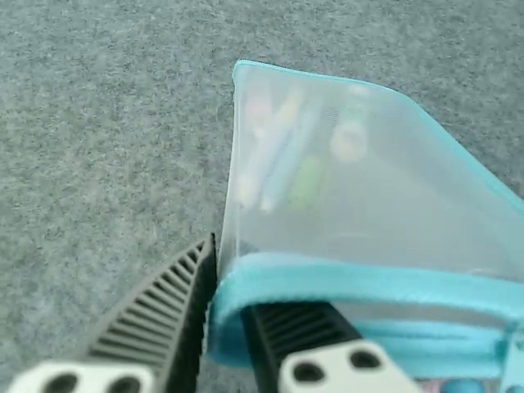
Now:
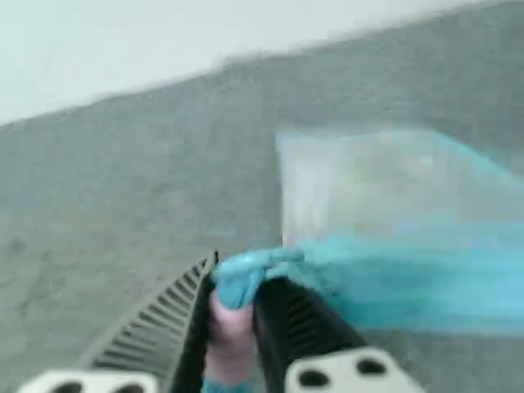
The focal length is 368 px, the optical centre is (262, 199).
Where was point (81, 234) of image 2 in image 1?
[7, 146]
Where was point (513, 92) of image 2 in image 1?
[513, 93]
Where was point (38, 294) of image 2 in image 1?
out of view
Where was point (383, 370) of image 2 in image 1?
on the gripper
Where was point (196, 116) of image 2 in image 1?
[167, 23]
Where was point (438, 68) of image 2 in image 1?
[448, 41]
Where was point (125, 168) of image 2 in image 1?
[70, 71]
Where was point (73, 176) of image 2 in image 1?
[2, 66]
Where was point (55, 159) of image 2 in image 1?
out of view
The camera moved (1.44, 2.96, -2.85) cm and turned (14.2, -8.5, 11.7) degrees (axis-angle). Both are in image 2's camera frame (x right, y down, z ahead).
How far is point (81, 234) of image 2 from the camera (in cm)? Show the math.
Match in image 1: (7, 146)
Lens distortion: small
Corrected for the turn = (7, 146) rotated by (-14.2, 8.5, -11.7) degrees = (82, 282)
Parallax in y = 282 − 234 = 48 px
Pixels from centre = 282 − 199 = 83 px
Depth = (focal length × move down − pixels from centre × move ahead) ÷ parallax = (368 × 2.96 − 83 × (-2.85)) ÷ 48 = (1089.28 − (-236.55)) ÷ 48 = 1325.83 ÷ 48 = 27.6 cm
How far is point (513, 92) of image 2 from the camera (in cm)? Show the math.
Match in image 1: (513, 93)
Lens distortion: small
Corrected for the turn = (513, 93) rotated by (-14.2, 8.5, -11.7) degrees = (563, 124)
Parallax in x = 563 − 513 = 50 px
Pixels from centre = 563 − 262 = 301 px
Depth = (focal length × move right − pixels from centre × move ahead) ÷ parallax = (368 × 1.44 − 301 × (-2.85)) ÷ 50 = (529.92 − (-857.85)) ÷ 50 = 1387.77 ÷ 50 = 27.8 cm
